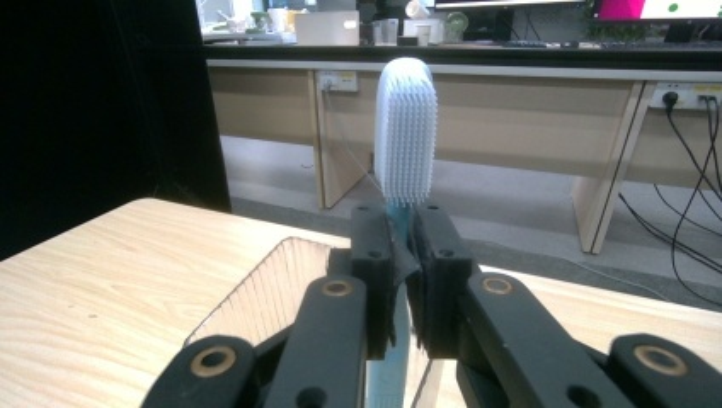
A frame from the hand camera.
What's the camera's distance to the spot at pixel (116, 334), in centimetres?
Approximately 31.6 centimetres.
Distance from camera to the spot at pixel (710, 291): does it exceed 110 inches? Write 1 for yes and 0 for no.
0
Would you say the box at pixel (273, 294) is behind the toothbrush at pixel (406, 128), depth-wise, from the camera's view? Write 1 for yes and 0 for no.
1
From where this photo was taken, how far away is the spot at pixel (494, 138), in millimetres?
Around 1356 millimetres.
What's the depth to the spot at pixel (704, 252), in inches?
Maybe 54.1 inches.
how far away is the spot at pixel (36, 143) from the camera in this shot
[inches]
Estimated at 42.3 inches.
